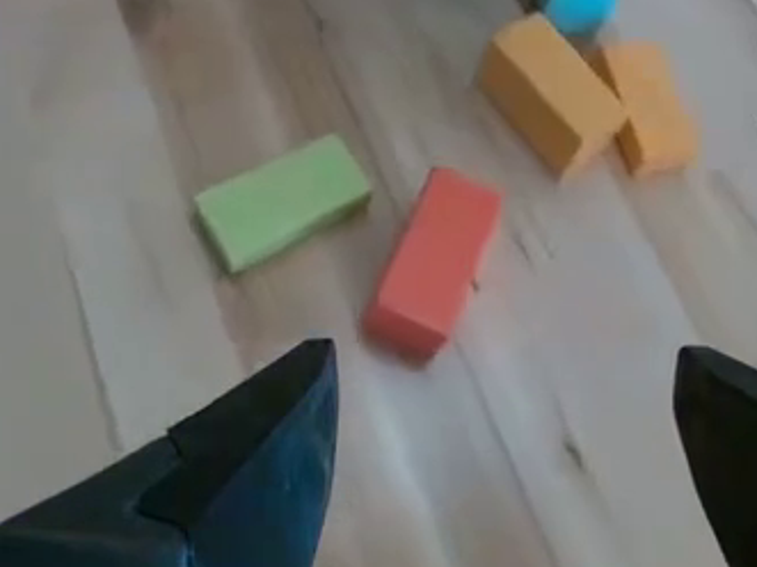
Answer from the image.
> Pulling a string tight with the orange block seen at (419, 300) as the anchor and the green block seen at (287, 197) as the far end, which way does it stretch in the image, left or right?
left
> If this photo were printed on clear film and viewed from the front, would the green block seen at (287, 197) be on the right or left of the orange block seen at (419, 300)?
left
